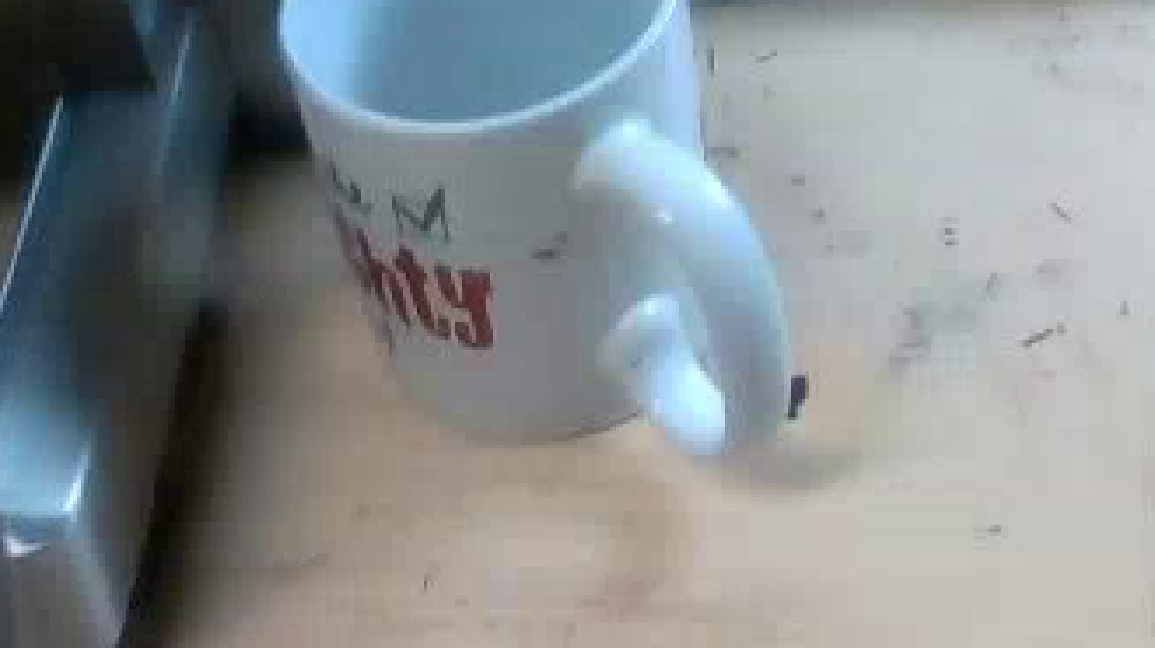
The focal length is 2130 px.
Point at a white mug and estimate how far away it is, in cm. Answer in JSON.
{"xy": [491, 57], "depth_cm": 46.8}
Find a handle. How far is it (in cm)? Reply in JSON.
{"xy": [715, 408], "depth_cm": 42.4}
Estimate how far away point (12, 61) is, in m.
0.48
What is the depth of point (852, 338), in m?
0.47
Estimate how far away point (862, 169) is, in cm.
50.0
